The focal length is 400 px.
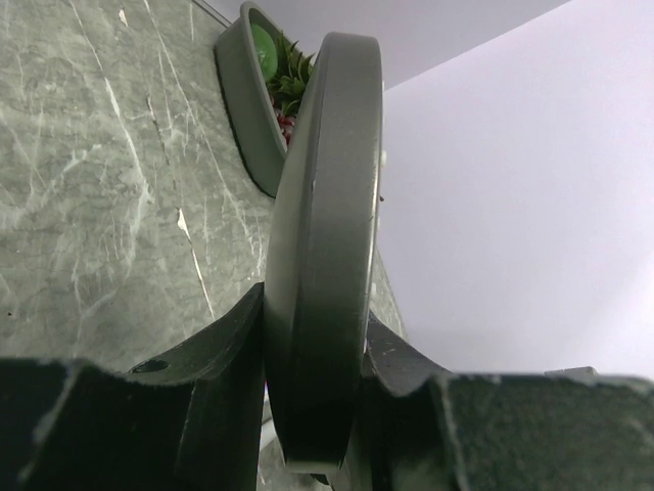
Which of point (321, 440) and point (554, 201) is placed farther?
point (554, 201)

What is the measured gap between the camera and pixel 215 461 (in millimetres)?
69

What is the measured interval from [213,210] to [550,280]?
710mm

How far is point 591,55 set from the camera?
2.524ft

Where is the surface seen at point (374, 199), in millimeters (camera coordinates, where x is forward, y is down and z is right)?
(73, -9, 9)

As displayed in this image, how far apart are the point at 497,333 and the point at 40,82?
2.797 feet

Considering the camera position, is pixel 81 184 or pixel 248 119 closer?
pixel 81 184

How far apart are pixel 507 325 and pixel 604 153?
38.6 centimetres

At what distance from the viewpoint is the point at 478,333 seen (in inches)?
33.69

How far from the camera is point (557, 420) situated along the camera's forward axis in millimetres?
31

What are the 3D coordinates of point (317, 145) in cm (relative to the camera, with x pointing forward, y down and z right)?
(7.4, -1.9, -0.2)

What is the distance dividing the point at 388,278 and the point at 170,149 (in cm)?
65.0

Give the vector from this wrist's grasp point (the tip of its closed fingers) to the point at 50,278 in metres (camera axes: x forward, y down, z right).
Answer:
(0.071, -0.001, -0.147)

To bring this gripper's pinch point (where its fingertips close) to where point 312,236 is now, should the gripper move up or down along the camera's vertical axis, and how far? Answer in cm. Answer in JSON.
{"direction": "up", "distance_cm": 2.0}

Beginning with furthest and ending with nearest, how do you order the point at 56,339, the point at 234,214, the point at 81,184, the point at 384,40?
the point at 384,40 → the point at 234,214 → the point at 81,184 → the point at 56,339

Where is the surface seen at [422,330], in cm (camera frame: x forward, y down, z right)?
(89.8, 18.6, 21.8)

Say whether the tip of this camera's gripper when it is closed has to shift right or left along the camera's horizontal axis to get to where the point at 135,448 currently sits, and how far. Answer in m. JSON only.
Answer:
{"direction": "left", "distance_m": 0.016}

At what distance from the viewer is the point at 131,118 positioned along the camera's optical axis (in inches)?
12.61

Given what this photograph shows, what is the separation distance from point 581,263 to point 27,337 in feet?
2.879

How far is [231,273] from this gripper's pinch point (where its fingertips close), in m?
0.238

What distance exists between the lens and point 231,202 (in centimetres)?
41.3

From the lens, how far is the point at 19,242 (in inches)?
8.34

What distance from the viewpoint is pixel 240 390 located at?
85mm

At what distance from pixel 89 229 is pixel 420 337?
0.772m

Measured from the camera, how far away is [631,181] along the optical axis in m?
0.752

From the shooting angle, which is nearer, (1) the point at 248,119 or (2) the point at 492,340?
(1) the point at 248,119

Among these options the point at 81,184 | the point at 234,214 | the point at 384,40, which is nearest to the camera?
the point at 81,184
